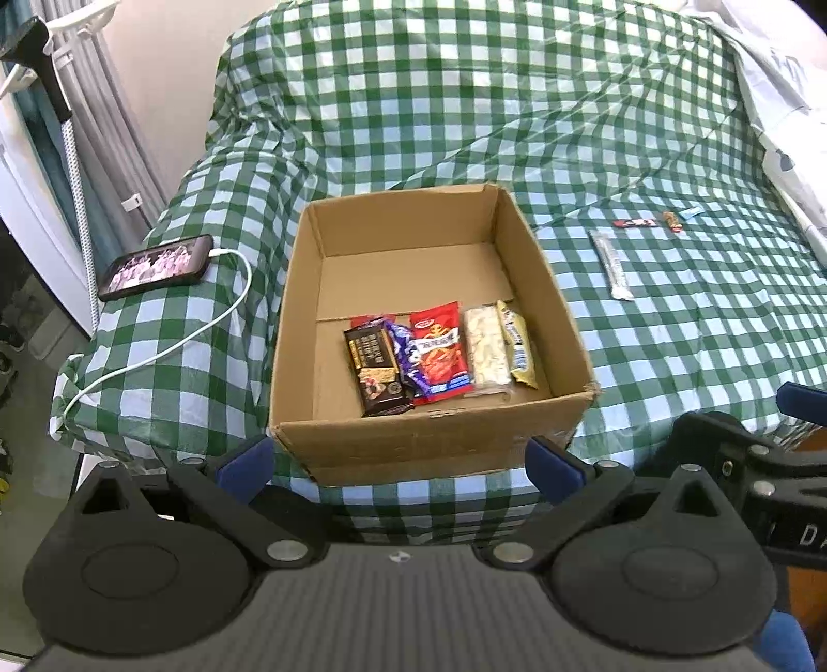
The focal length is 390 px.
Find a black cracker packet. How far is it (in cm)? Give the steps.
Pixel: (383, 393)
Endpoints: (356, 375), (398, 365)
Size in pixels = √((398 − 356)² + (375 − 365)²) = 43 px
Physical size ≈ 4.6 cm
Depth = focal length × physical size ÷ size in pixels = 390 × 4.6 ÷ 43 = 41.7 cm
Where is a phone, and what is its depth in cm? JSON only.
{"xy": [179, 262], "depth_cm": 38.2}
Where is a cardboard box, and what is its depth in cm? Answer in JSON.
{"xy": [400, 253], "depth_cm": 56.2}
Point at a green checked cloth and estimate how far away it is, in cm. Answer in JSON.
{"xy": [607, 110], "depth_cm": 59.4}
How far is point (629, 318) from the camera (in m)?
0.480
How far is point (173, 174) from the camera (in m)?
0.897
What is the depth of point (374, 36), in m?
0.552
